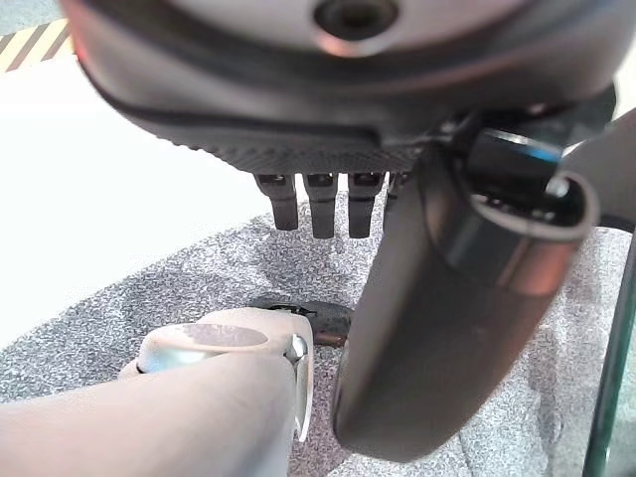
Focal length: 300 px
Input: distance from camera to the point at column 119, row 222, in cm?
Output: 46.0 centimetres
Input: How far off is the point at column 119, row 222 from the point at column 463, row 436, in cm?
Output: 63.4 centimetres
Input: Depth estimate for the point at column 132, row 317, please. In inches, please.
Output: 17.4 inches
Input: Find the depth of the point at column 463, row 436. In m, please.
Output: 0.478 metres
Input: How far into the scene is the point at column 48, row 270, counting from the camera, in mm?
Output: 434 millimetres
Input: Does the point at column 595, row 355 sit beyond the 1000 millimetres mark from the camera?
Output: no
